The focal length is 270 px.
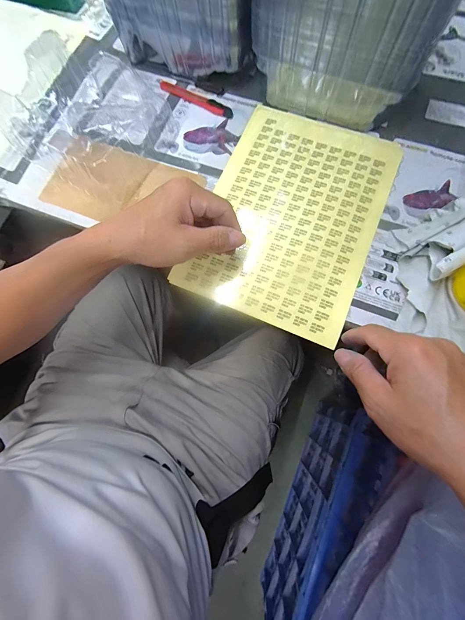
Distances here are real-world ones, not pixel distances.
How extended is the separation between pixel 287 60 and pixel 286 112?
65mm

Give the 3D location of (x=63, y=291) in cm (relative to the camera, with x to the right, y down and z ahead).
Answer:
(-17.3, -1.9, 28.1)

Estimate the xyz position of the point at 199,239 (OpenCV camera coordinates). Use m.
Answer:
(-0.031, -0.068, 0.264)

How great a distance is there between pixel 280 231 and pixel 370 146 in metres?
0.18

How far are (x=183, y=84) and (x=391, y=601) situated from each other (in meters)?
0.68

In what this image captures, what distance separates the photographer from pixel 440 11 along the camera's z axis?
25.2cm

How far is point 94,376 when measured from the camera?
0.45 m

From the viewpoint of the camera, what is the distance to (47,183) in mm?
376

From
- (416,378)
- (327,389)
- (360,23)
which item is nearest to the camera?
(416,378)

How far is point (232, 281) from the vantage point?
32.9 centimetres

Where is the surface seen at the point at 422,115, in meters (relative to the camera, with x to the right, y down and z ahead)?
(0.264, -0.271, 0.381)

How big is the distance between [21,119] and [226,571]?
1303 mm

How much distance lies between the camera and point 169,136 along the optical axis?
39.1 cm

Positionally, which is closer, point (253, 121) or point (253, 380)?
point (253, 121)

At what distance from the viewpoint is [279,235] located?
13.41 inches

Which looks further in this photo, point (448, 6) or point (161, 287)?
point (161, 287)

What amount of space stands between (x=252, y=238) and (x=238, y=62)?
10.04 inches

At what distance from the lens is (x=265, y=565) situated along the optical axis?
2.880 ft

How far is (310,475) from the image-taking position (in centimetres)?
83.0

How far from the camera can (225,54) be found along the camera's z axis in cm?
37.0

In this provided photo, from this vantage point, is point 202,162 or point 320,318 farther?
point 202,162

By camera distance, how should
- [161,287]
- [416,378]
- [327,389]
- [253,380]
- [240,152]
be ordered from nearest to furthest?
[416,378] → [240,152] → [253,380] → [161,287] → [327,389]

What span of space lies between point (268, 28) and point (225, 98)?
10.9 centimetres
